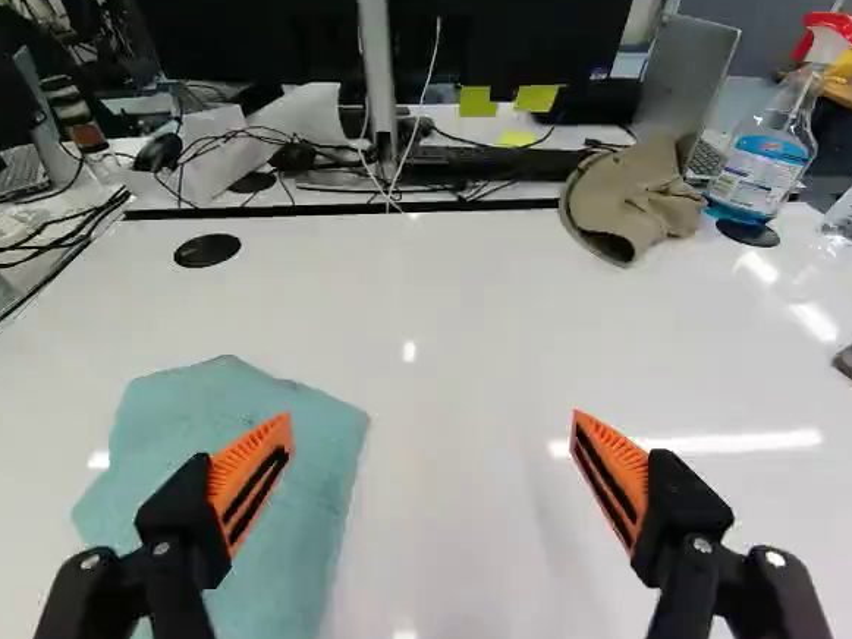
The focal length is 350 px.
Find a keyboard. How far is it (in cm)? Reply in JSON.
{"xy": [431, 163], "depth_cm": 62.7}
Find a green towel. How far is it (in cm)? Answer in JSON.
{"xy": [181, 412], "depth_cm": 29.4}
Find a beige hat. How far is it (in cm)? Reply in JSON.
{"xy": [626, 200], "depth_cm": 54.9}
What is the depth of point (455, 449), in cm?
29.6
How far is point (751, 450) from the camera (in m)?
0.296
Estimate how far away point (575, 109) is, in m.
0.848
